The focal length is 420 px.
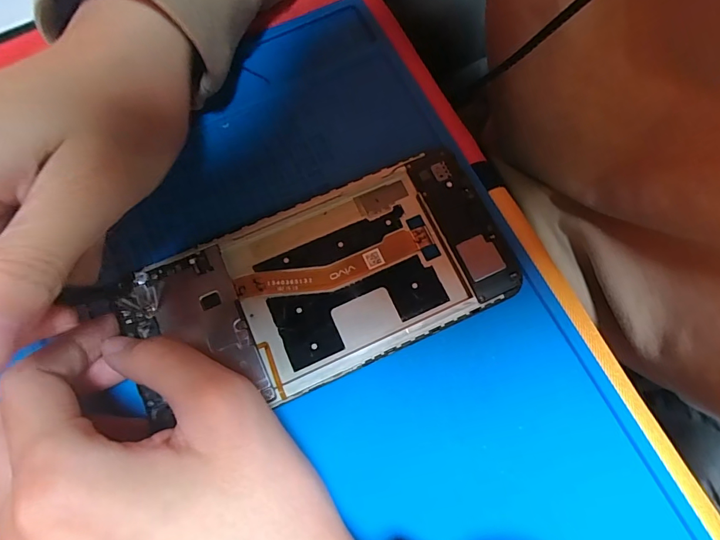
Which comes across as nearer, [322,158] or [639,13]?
[322,158]

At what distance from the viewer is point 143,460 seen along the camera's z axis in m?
0.109

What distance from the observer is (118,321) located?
0.161 meters

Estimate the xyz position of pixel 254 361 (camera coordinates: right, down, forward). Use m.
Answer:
(-0.039, 0.034, 0.158)

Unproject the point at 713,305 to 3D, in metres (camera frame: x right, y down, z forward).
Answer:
(0.220, 0.022, 0.262)

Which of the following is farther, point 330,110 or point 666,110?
point 666,110

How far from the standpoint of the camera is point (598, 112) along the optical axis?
0.269m

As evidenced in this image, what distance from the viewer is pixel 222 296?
0.164 meters

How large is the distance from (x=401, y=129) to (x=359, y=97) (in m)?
0.026

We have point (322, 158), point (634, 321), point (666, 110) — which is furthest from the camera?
point (634, 321)

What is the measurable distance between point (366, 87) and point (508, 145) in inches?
7.02

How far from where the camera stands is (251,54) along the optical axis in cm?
20.1

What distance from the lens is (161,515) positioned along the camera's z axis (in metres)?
0.105

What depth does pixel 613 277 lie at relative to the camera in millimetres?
319

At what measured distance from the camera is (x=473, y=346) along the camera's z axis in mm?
168

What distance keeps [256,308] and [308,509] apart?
7.5cm

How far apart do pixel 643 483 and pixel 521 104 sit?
0.772 ft

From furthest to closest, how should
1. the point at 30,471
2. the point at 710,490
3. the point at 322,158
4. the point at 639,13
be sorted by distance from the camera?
the point at 710,490, the point at 639,13, the point at 322,158, the point at 30,471

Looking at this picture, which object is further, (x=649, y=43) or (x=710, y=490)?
(x=710, y=490)

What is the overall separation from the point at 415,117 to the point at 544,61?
125 mm

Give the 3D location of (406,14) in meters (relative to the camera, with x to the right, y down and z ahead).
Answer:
(0.054, -0.294, 0.486)

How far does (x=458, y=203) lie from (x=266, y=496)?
12.7 cm

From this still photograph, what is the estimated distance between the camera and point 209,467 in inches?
4.48
